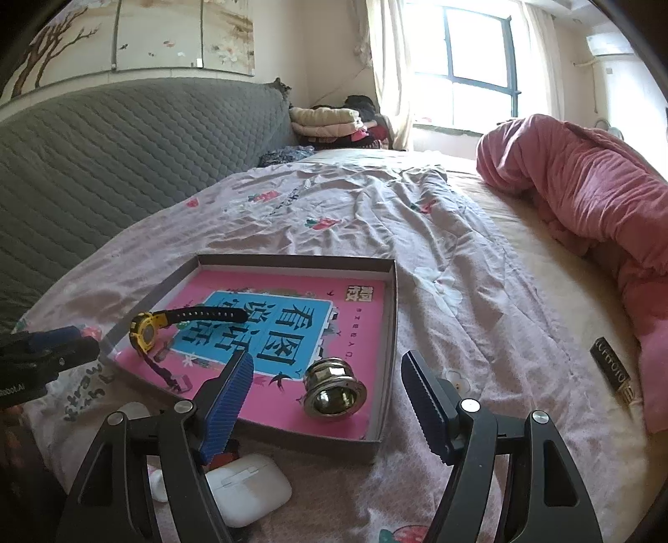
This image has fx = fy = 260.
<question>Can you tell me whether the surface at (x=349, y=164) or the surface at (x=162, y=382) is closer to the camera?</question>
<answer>the surface at (x=162, y=382)</answer>
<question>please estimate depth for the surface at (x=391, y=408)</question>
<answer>0.169 meters</answer>
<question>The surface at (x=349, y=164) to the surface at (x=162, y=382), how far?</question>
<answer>0.919 meters</answer>
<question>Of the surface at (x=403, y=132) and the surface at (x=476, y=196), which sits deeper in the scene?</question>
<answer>the surface at (x=403, y=132)</answer>
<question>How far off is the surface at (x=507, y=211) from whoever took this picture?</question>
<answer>0.565 meters</answer>
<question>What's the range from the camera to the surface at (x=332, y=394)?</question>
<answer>0.165 meters</answer>
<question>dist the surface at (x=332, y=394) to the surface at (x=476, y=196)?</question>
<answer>0.745 meters</answer>
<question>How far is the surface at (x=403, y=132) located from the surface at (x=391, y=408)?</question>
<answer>2.546 meters</answer>
